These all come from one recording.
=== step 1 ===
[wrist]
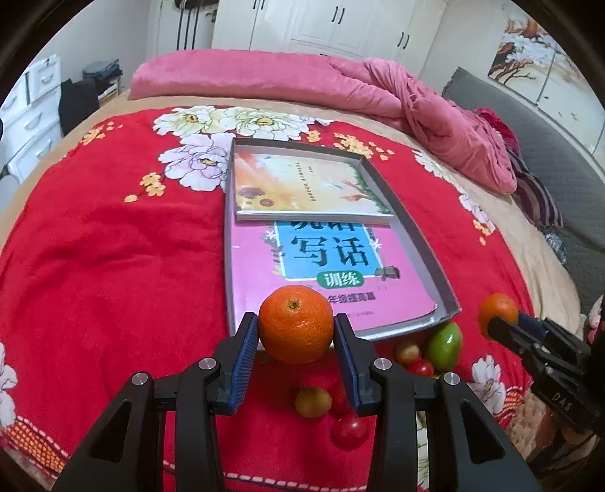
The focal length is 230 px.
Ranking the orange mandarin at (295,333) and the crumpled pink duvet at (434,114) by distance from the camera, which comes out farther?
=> The crumpled pink duvet.
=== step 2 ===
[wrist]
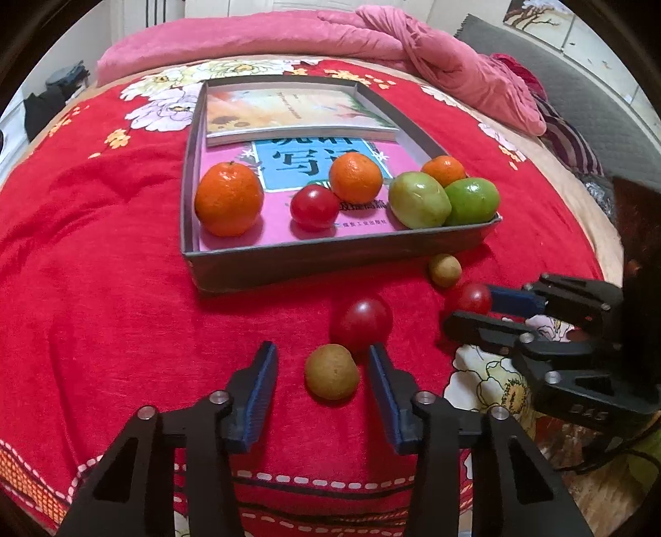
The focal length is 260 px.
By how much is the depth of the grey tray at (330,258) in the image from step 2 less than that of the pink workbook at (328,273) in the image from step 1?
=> 0.094 meters.
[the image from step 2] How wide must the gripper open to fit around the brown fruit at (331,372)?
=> 0.026 meters.
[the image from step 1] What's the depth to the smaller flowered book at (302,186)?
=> 0.295 meters.
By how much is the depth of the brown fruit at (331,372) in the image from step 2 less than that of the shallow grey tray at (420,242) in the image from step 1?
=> 0.153 meters.
